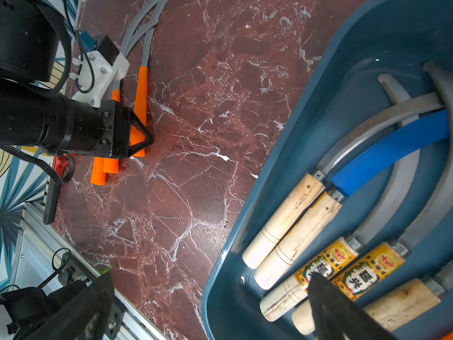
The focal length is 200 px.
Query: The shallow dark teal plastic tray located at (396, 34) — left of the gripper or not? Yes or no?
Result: no
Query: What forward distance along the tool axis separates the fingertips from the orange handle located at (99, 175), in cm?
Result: It's 26.3 centimetres.
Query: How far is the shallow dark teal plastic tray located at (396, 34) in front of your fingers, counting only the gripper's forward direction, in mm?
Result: The shallow dark teal plastic tray located at (396, 34) is 140 millimetres ahead.
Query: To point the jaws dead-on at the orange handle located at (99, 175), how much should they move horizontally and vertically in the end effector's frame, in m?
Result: To line the gripper up with the orange handle located at (99, 175) in its own frame, it should move 0.210 metres left and 0.084 metres down.
